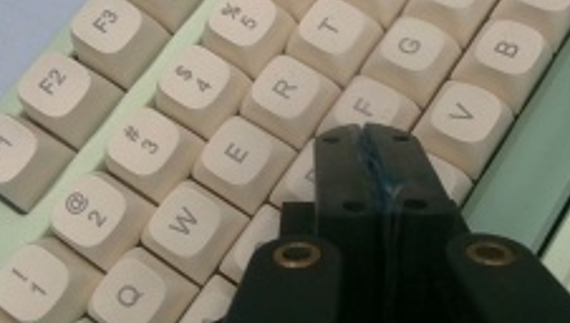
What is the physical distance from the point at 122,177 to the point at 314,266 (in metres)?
0.069

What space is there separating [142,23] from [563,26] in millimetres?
99

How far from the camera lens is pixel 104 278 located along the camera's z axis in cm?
11.7

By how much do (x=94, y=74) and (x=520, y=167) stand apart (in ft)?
0.324

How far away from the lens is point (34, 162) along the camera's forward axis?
12.9 centimetres

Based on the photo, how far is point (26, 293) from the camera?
0.381 ft

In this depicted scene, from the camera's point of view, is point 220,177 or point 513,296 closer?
point 513,296

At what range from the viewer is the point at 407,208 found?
8.1cm

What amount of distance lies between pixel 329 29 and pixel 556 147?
0.058 metres

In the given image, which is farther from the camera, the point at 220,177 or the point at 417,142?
the point at 220,177

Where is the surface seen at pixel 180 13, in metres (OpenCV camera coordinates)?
(-0.026, -0.036, 0.143)

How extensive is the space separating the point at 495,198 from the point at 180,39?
0.280 feet

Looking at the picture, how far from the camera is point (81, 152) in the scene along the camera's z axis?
135 mm

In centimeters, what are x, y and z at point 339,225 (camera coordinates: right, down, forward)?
(0.8, 1.0, 8.1)

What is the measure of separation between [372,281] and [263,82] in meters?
0.061

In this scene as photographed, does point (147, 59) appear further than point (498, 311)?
Yes

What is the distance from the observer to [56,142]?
134 millimetres

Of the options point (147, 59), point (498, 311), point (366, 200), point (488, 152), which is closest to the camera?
point (498, 311)

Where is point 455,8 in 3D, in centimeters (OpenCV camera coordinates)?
(4.0, -3.5, 12.7)

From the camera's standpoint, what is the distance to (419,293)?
82 mm

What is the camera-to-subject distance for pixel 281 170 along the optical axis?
0.123 meters

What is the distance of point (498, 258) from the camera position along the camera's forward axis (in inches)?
2.94

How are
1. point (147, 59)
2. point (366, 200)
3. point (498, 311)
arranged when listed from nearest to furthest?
1. point (498, 311)
2. point (366, 200)
3. point (147, 59)
